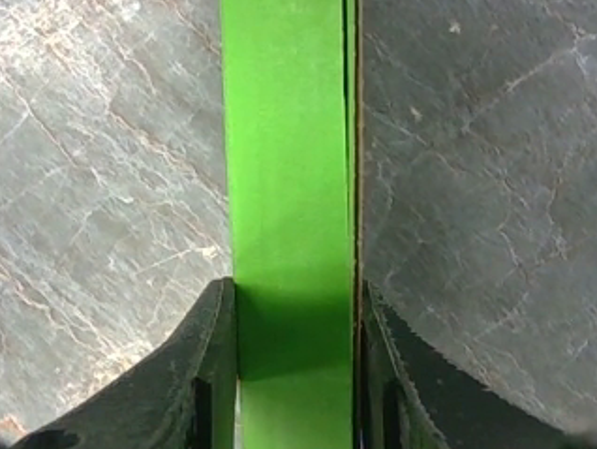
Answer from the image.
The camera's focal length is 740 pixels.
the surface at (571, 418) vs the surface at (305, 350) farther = The surface at (571, 418).
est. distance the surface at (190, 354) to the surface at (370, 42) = 129 mm.
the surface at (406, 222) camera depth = 216 mm.
